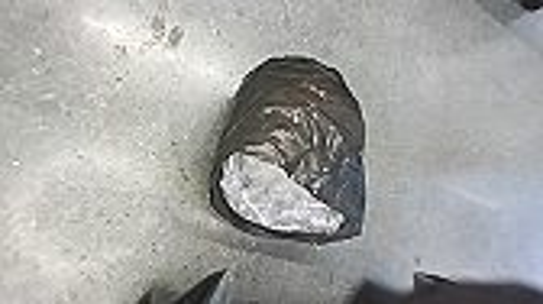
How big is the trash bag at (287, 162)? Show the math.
True size ≈ 34.0 cm
Edges: (287, 59), (287, 237)
Size in the image = 237 − 59 = 178 px
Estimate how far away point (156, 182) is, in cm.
57.6
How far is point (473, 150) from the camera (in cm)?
104.0
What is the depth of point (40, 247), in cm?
49.8
